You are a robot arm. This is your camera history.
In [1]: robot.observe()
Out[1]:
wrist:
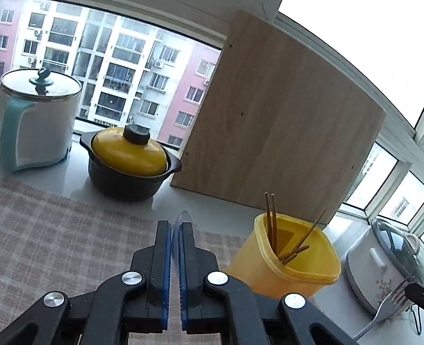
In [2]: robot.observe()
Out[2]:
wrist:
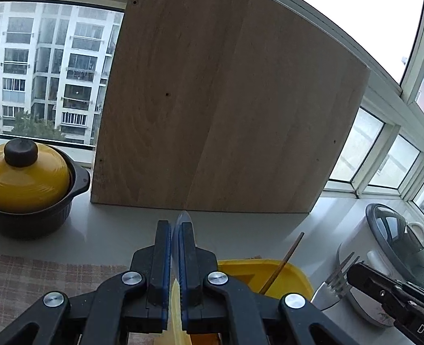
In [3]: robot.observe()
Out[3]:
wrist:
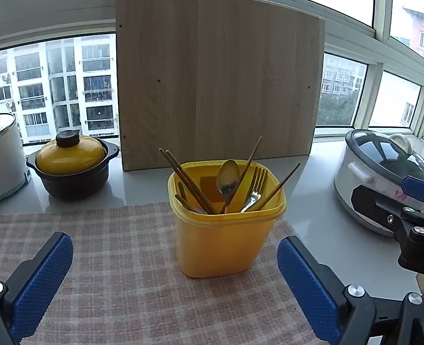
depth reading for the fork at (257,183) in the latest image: 37.1 cm.
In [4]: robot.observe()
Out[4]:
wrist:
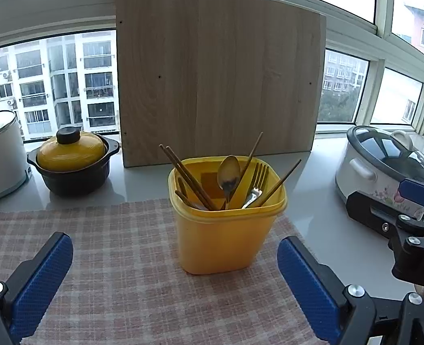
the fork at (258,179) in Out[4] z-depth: 36.9 cm.
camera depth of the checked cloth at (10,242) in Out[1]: 25.1 cm.
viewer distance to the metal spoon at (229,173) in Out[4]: 34.8 cm.
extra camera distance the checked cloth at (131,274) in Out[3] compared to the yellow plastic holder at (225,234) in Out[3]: 5.0 cm.
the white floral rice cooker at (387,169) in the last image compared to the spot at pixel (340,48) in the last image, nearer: The white floral rice cooker at (387,169) in the last image.
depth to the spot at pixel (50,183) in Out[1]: 38.2 cm.
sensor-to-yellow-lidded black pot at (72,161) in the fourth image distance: 41.0 cm.
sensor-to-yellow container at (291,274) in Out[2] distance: 24.3 cm.
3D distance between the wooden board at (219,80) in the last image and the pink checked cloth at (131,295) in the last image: 46.6 cm.
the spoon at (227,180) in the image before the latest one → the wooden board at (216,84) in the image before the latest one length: 28.7 cm.
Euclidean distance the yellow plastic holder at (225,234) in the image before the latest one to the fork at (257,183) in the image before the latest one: 11.4 cm.
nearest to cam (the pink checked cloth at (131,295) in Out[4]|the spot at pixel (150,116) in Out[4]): The pink checked cloth at (131,295) in Out[4].
